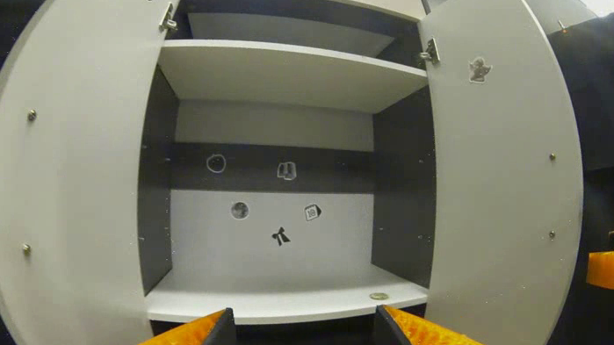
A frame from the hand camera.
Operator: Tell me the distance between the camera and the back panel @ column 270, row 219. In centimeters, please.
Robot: 62.1
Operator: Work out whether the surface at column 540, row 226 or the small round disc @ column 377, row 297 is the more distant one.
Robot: small round disc @ column 377, row 297
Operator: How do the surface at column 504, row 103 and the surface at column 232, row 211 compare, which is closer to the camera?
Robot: surface at column 504, row 103
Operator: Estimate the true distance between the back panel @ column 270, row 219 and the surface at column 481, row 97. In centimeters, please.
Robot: 50.4
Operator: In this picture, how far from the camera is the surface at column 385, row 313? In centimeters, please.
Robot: 13.0
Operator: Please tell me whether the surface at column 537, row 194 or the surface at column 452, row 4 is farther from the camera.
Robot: surface at column 452, row 4
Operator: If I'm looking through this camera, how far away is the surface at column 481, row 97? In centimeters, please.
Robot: 33.9
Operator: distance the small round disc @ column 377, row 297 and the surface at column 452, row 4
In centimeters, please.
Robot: 60.4
